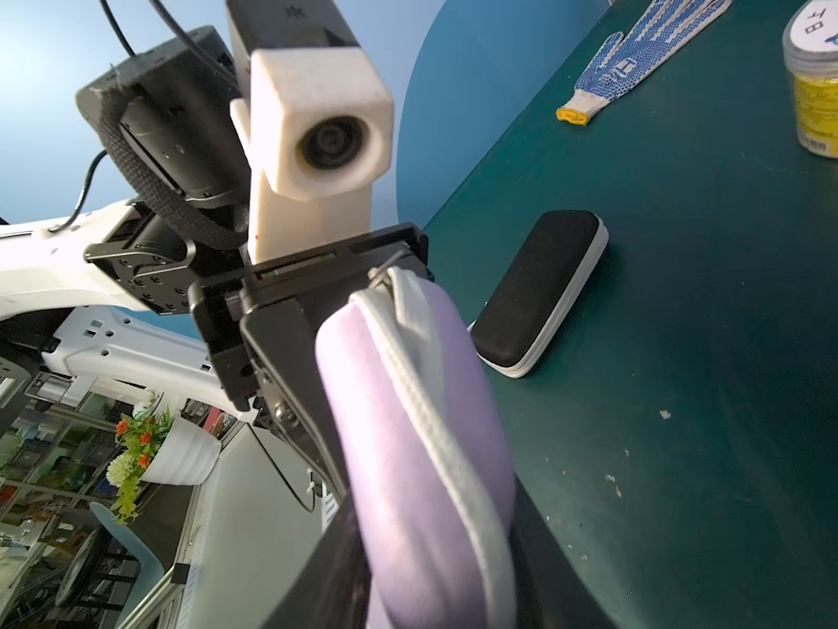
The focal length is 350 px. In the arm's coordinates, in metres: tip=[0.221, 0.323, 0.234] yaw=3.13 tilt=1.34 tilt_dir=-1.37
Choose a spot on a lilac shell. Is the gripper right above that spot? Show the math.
Lilac shell: pixel (404, 435)
Spot straight below the gripper: (671, 603)
Offset right in the image ≈ 0.023 m, after correcting for the viewing angle (in raw pixels, the point is left of the landing spot)
Offset up in the image ≈ -0.003 m
Image right, in the arm's axes = (cos(yaw), sin(yaw)) = (cos(3.13), sin(3.13)) = (-1.000, 0.012)
Image up, in the arm's axes = (-sin(yaw), cos(yaw)) = (-0.012, -1.000)
Move = offset right · image right + offset up · image up = 0.023 · (-1.000, 0.012) + (-0.003) · (-0.012, -1.000) = (-0.023, 0.003) m
Target = tip + move = (0.221, 0.323) + (-0.023, 0.003) = (0.198, 0.326) m
Distance to move = √((-0.023)² + 0.003²) = 0.023 m
Lined up (within 0.02 m)? 0.023 ≥ 0.02, so no
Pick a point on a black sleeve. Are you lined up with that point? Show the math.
Black sleeve: pixel (533, 294)
Spot straight below the gripper: (671, 603)
Offset right in the image ≈ -0.015 m
Offset up in the image ≈ 0.222 m
Image right, in the arm's axes = (cos(yaw), sin(yaw)) = (cos(3.13), sin(3.13)) = (-1.000, 0.012)
Image up, in the arm's axes = (-sin(yaw), cos(yaw)) = (-0.012, -1.000)
Move = offset right · image right + offset up · image up = -0.015 · (-1.000, 0.012) + 0.222 · (-0.012, -1.000) = (0.012, -0.222) m
Target = tip + move = (0.221, 0.323) + (0.012, -0.222) = (0.233, 0.101) m
Distance to move = √(0.012² + (-0.222)²) = 0.222 m
Lined up (within 0.02 m)? 0.222 ≥ 0.02, so no
